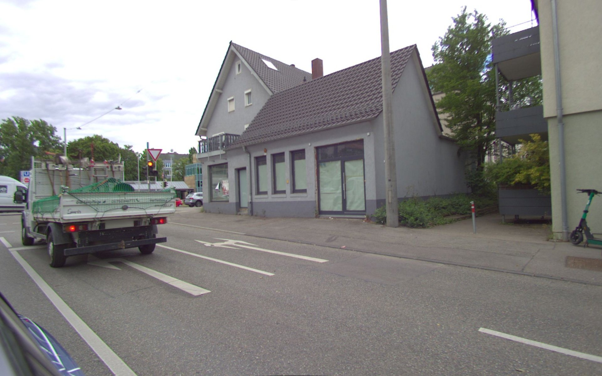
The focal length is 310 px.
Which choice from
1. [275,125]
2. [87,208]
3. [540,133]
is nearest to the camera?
[87,208]

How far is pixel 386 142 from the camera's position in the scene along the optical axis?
34.0 feet

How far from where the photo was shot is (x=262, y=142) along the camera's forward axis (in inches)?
587

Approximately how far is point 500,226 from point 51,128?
93.6 m

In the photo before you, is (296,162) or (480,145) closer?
(296,162)

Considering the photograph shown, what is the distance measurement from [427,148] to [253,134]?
889 cm

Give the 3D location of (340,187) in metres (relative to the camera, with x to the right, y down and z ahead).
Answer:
(1.77, 0.01, 12.43)

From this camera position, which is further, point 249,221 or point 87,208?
point 249,221

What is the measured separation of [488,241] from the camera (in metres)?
8.12

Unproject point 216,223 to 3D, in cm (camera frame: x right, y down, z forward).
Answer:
(-370, 166, 1439)

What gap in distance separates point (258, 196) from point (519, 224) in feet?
37.5

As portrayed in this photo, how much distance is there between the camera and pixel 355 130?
1149cm

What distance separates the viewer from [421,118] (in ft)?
47.1

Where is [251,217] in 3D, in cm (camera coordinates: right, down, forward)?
(-224, 150, 1577)

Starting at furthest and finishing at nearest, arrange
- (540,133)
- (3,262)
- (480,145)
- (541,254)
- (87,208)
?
(480,145), (540,133), (3,262), (541,254), (87,208)

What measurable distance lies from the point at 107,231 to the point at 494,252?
26.8 feet

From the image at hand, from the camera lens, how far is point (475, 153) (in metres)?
21.0

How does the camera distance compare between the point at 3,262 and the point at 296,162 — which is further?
the point at 296,162

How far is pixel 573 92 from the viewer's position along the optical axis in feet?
24.3

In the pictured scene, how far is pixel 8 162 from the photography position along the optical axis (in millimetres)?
66836

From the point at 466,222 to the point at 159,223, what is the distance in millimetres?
12077

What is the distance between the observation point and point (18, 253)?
26.9 ft

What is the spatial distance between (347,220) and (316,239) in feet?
9.60
